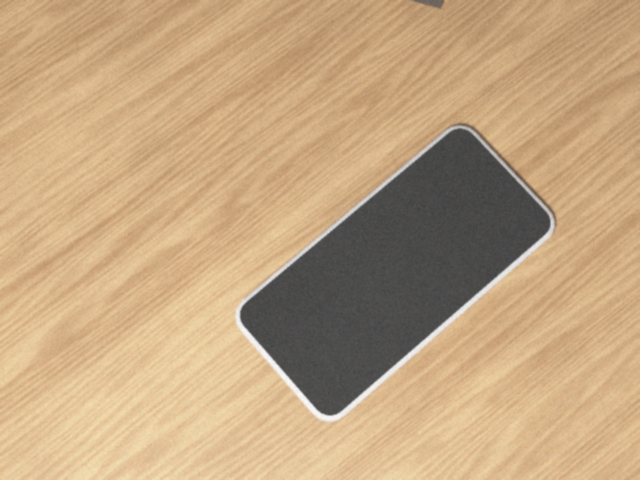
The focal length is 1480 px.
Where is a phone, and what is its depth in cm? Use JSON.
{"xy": [394, 272], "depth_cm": 74.1}
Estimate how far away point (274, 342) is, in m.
0.73
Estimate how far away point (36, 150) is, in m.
0.76
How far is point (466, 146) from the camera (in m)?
0.76
